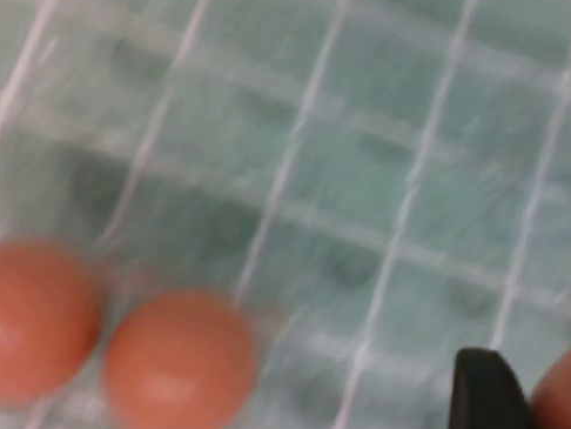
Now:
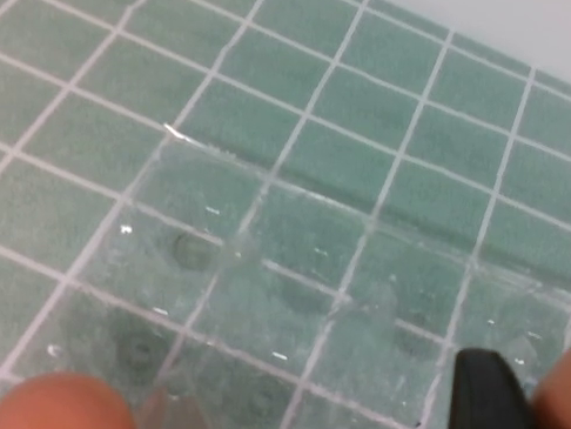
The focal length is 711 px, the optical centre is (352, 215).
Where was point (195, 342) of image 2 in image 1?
[149, 175]
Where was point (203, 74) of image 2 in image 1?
out of view
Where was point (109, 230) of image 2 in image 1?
[38, 47]
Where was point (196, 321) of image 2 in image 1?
[149, 150]
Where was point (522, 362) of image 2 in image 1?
[497, 156]
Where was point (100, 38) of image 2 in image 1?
out of view
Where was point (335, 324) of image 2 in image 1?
[299, 136]
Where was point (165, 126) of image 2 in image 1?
out of view
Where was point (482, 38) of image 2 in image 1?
out of view
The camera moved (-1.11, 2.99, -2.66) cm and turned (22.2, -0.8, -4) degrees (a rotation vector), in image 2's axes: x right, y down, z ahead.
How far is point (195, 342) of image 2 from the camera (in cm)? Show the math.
Same point in image 1: (149, 175)
Lens distortion: small
With the camera's turn undone = (149, 175) rotated by (-22.2, 0.8, 4) degrees = (143, 444)
Shift in y = 444 − 342 = 102 px
Pixels from centre = 444 − 215 = 229 px
Depth = (focal length × move down − pixels from centre × move ahead) ÷ shift = (711 × 2.99 − 229 × (-2.66)) ÷ 102 = (2125.89 − (-609.14)) ÷ 102 = 2735.03 ÷ 102 = 26.8 cm
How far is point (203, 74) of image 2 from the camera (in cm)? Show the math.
Same point in image 1: out of view, so can't triangulate
Depth by eye ≈ 35.0 cm
